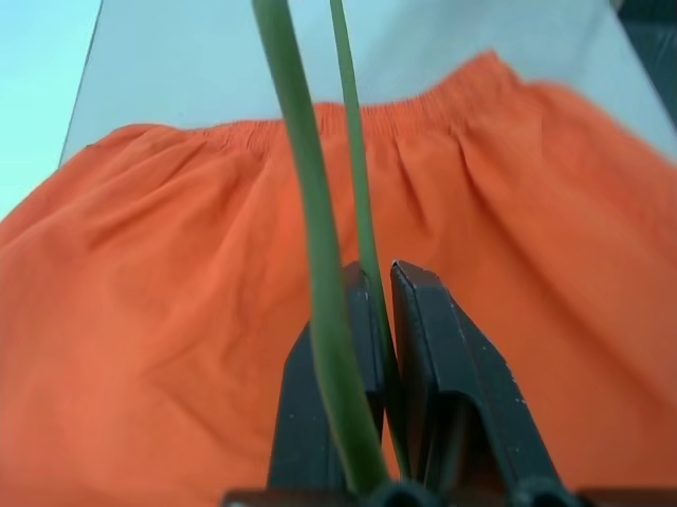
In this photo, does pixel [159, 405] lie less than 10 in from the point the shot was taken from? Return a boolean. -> True
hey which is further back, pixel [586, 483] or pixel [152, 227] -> Pixel [152, 227].
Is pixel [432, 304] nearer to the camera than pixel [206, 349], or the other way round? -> Pixel [432, 304].
